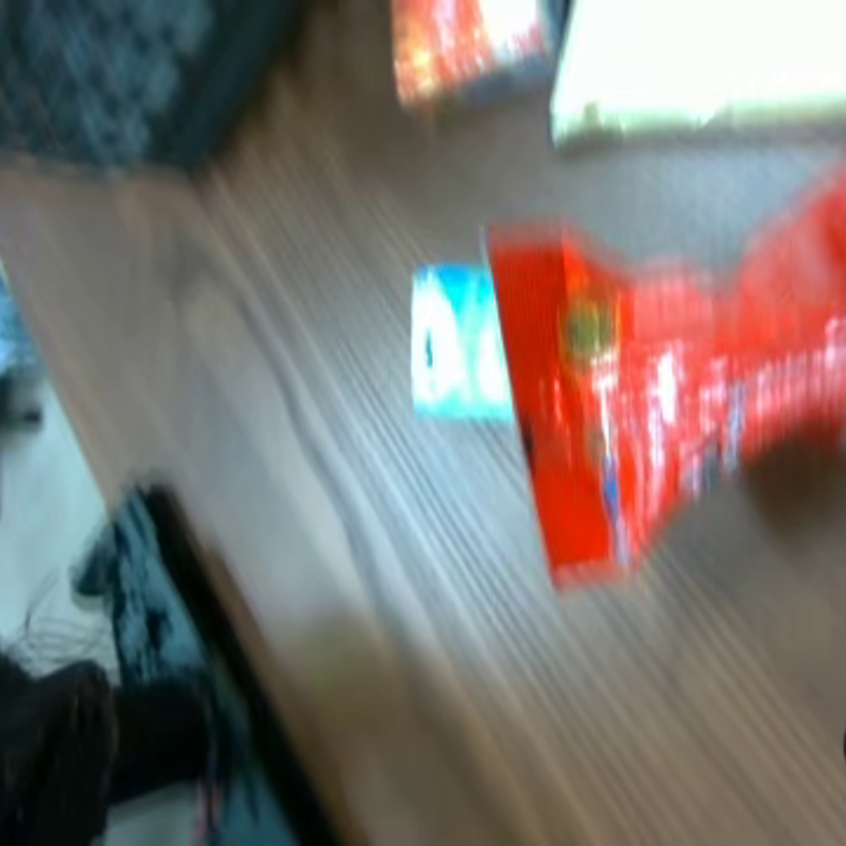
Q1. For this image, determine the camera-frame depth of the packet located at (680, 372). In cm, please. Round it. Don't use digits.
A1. Twenty-three centimetres

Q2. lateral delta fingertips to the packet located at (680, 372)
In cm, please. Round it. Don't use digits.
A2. Right by six centimetres

